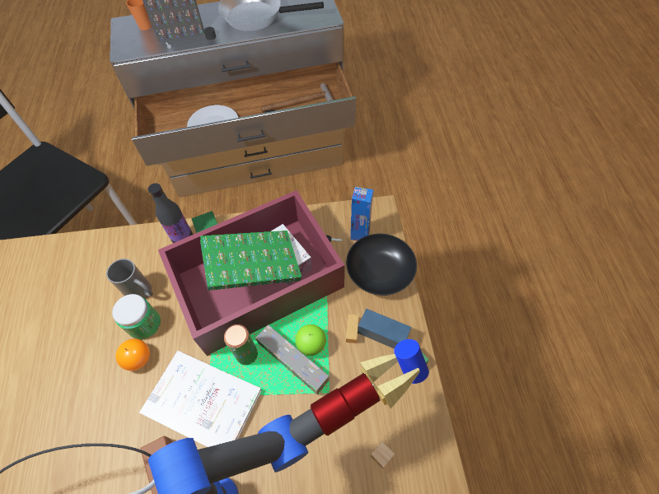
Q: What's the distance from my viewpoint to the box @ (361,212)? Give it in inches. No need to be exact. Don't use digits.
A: Forty-four inches.
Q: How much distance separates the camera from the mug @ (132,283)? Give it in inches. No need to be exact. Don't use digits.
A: Forty-three inches.
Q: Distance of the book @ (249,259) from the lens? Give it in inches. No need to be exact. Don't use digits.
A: Forty-two inches.
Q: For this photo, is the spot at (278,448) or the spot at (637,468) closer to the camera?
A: The spot at (278,448).
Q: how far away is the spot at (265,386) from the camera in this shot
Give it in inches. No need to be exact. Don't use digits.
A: Forty-one inches.
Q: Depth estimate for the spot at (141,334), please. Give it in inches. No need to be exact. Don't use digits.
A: Forty-two inches.
